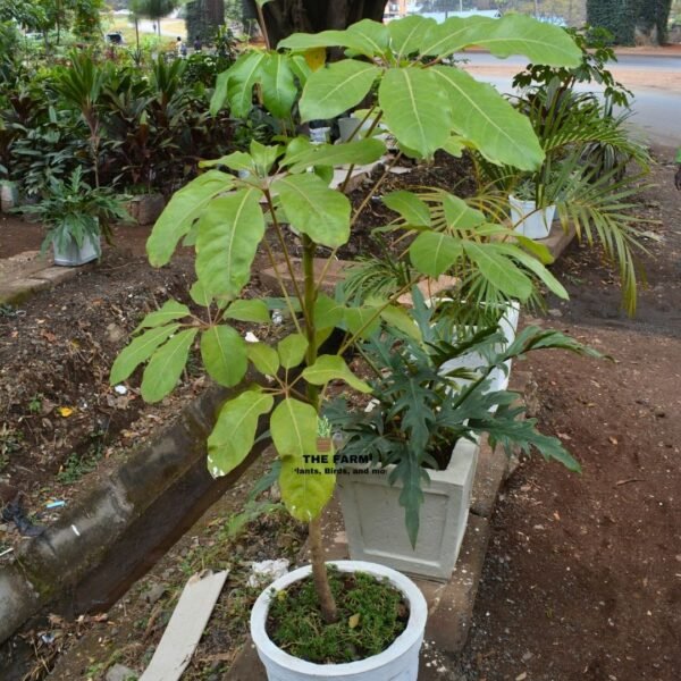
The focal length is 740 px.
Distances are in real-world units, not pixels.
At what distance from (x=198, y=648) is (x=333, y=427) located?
2.71 feet

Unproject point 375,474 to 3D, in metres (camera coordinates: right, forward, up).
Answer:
(0.10, 2.07, -0.38)

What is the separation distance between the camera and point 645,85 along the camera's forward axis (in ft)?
52.0

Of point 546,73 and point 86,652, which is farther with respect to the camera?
point 546,73

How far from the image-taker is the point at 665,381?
12.2 ft

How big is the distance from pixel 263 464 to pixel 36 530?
1.05 meters

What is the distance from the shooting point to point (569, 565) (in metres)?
2.49

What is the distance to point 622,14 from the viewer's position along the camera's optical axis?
24.5m

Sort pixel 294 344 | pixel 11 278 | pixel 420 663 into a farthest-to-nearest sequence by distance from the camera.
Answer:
1. pixel 11 278
2. pixel 420 663
3. pixel 294 344

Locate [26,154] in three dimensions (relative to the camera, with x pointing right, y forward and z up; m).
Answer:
(-2.48, 5.83, 1.47)

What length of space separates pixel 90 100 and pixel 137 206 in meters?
0.83

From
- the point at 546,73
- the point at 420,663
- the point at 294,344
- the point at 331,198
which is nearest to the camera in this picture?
the point at 331,198

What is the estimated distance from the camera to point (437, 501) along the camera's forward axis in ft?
6.83

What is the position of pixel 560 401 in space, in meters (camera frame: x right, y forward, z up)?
(1.03, 3.46, -0.29)

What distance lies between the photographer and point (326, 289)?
4.47 meters

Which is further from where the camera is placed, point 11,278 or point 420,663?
point 11,278

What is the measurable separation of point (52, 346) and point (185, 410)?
719 millimetres

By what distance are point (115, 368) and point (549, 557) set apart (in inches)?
69.2

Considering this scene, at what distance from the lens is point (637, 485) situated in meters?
2.89

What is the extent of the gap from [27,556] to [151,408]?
3.66 ft

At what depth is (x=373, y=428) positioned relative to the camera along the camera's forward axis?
82.4 inches

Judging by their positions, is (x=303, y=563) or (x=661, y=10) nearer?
(x=303, y=563)

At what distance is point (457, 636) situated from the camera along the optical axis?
2.00m
